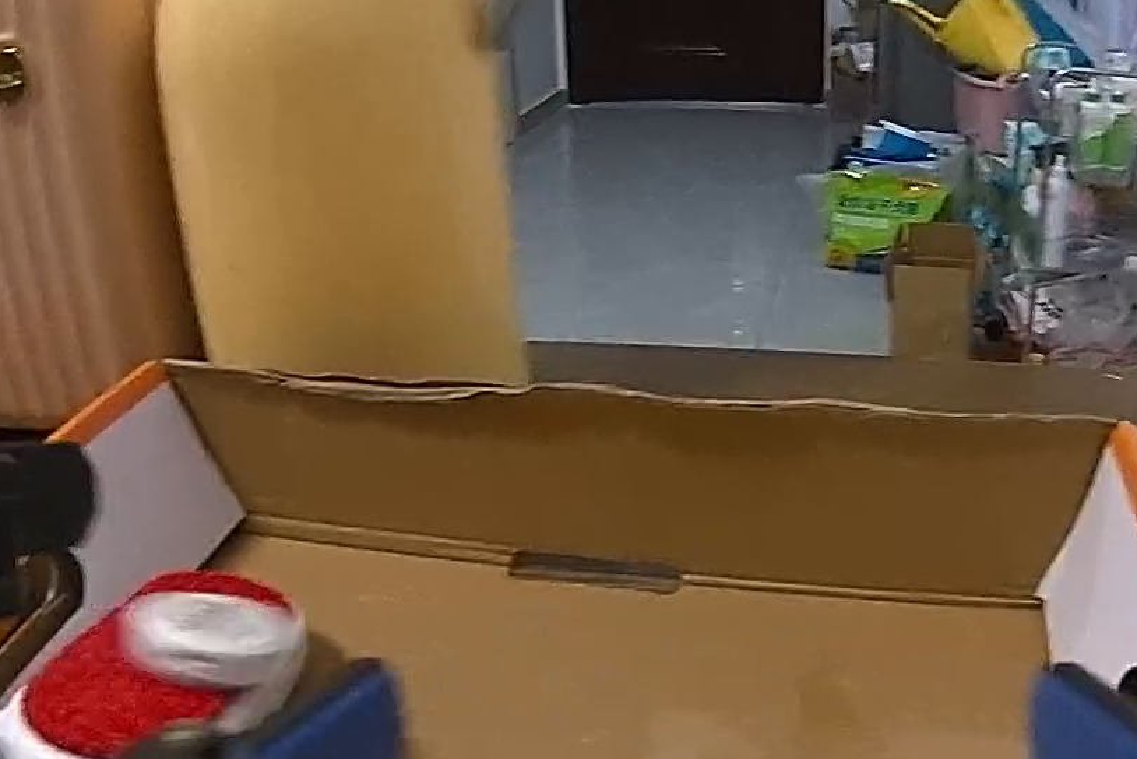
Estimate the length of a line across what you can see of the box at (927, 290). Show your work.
Physical size ≈ 17.7 cm
Endpoints: (887, 290), (977, 290)
Apparent size = 977 - 887 = 90 px
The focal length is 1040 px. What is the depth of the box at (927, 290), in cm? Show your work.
Depth = focal length × physical size / apparent size = 1040 × 17.7 / 90 = 204.5 cm
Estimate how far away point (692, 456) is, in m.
0.319
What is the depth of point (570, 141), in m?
4.051
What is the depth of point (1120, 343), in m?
1.950
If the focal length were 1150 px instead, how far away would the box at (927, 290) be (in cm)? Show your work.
Depth = focal length × physical size / apparent size = 1150 × 17.7 / 90 = 226.2 cm
